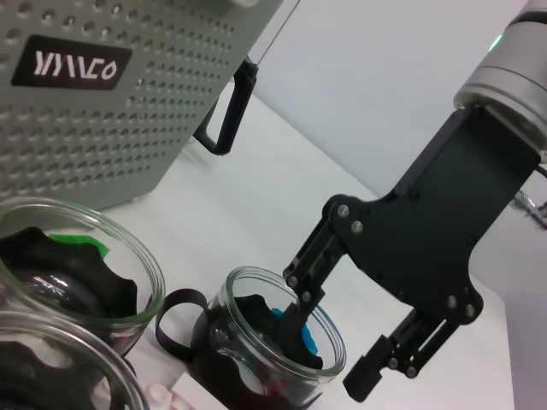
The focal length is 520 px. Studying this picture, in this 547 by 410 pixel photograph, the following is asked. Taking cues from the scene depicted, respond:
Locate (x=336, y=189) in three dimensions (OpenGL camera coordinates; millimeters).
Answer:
(100, 28, -757)

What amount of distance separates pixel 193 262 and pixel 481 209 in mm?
198

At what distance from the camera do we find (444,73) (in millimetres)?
835

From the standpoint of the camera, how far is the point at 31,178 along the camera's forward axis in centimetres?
24.1

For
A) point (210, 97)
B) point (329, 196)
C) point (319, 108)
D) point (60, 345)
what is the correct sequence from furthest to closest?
point (319, 108)
point (329, 196)
point (210, 97)
point (60, 345)

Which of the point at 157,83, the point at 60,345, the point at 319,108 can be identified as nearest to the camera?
the point at 60,345

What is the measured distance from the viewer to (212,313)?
266 millimetres

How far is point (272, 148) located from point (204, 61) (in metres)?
0.426

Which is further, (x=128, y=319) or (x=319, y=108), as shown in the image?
(x=319, y=108)

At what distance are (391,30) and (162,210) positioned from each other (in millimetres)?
621

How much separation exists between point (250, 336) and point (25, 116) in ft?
0.454

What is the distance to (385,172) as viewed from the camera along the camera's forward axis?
89.3 centimetres

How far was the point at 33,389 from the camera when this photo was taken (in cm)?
17.4

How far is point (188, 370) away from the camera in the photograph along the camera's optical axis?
269mm

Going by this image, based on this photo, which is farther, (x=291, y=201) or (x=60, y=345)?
(x=291, y=201)

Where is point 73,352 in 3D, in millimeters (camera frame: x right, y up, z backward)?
(-66, -49, -179)

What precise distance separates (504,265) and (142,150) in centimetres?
70.1

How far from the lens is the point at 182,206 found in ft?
1.362

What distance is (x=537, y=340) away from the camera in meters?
0.826

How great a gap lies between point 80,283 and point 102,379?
7.4 centimetres

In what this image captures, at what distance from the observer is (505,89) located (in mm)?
208

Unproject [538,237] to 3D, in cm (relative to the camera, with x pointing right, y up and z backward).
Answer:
(41.7, -4.4, -80.8)

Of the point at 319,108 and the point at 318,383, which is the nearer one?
the point at 318,383
